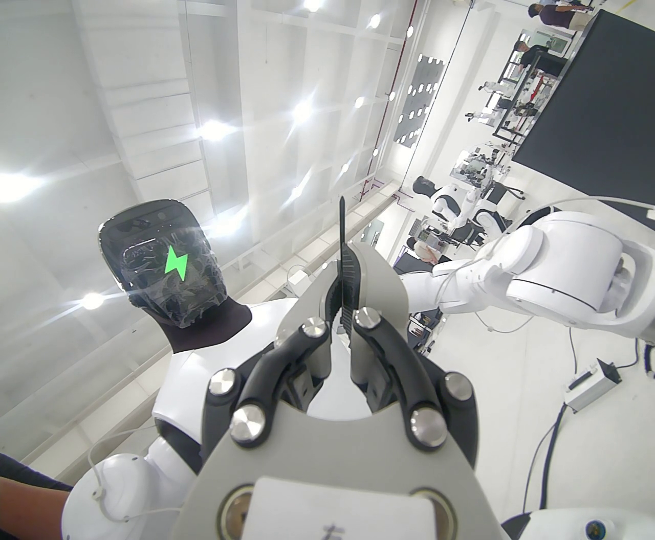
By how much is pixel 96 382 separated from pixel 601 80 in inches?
199.62

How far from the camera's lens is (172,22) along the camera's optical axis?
204.9cm

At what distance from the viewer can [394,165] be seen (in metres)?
6.450

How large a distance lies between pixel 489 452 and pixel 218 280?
2013mm

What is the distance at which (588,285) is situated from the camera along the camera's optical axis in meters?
0.197

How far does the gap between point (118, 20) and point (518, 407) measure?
4.263 m

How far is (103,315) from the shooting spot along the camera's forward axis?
8.483 ft

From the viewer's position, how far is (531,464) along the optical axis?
1167 mm

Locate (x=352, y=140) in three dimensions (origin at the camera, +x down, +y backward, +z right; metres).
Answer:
(-2.300, -4.838, 0.284)

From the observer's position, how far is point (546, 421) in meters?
1.274

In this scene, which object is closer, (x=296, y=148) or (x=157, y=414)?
(x=157, y=414)

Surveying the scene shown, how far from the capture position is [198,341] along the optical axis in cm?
40.2

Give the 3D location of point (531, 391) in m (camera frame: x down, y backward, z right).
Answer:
(0.882, -1.545, 1.252)

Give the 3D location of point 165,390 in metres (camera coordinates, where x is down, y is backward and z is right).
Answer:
(0.209, -0.358, -0.272)

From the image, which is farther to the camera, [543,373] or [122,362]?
[122,362]

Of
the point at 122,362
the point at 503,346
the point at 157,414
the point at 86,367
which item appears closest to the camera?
the point at 157,414

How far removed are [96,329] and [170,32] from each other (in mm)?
3237

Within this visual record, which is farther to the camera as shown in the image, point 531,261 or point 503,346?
point 503,346

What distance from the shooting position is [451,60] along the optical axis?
4560 mm

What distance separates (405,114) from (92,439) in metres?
7.590

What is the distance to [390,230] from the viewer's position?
6.299 m

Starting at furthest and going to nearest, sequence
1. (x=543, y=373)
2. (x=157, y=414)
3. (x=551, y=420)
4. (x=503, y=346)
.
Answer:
1. (x=503, y=346)
2. (x=543, y=373)
3. (x=551, y=420)
4. (x=157, y=414)

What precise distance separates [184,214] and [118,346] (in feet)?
12.237
